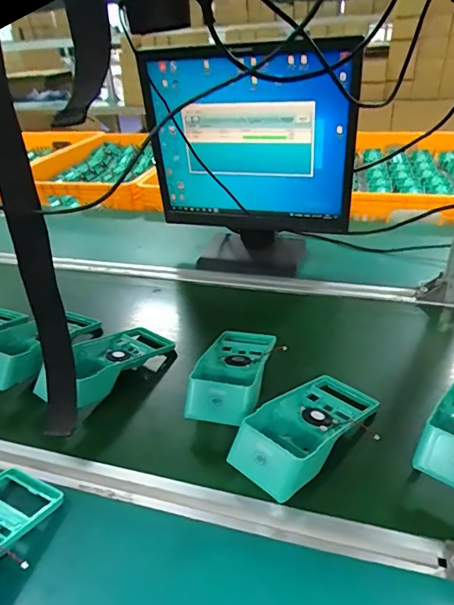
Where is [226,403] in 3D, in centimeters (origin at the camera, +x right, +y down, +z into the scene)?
(0.0, 11.4, 49.5)

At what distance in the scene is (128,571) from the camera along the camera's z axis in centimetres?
38.5

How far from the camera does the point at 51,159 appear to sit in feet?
4.950

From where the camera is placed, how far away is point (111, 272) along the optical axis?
0.860 metres

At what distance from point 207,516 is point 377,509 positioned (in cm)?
16.8

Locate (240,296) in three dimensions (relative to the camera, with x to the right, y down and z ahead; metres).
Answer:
(0.024, -0.012, 0.781)

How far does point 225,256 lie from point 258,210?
126 millimetres

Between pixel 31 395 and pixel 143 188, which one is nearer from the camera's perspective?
pixel 31 395

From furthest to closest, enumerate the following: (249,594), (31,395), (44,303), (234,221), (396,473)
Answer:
(234,221), (31,395), (396,473), (249,594), (44,303)

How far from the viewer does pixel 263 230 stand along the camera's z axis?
0.921 meters

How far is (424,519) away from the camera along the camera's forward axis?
421 millimetres

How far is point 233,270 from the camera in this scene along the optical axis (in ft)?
2.844

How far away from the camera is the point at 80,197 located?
1.282m

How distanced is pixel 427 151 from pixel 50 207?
1209 mm

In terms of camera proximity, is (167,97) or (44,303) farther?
(167,97)

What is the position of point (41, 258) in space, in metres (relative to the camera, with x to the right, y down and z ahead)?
(-0.130, -0.031, 0.306)

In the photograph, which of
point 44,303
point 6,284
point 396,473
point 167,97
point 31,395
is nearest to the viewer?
point 44,303

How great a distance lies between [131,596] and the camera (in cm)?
36.8

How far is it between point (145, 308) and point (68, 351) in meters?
0.517

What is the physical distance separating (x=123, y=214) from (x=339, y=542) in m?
0.981

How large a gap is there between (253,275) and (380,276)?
26.9 centimetres

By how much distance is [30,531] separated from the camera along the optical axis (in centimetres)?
41.7
